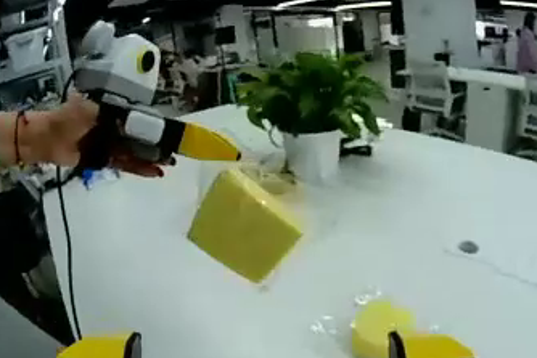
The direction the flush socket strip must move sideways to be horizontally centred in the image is left.
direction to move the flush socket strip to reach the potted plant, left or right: left
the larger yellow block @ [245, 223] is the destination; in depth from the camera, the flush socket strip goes closer
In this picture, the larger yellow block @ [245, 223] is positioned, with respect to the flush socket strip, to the left.
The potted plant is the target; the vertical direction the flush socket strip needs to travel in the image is up.
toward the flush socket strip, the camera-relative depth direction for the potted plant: closer
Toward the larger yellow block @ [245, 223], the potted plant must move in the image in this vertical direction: down.
